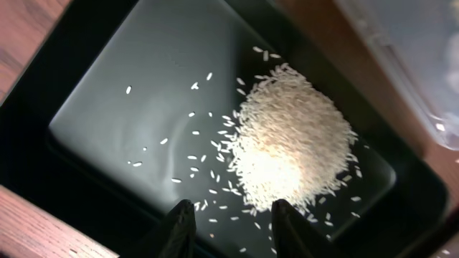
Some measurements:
the shallow black tray seen at (x=181, y=39) L/R of the jaws = left
the shallow black tray seen at (x=181, y=39) depth along approach from the fingertips = 103 millimetres
Gripper-view vertical move to the shallow black tray seen at (x=181, y=39) = up
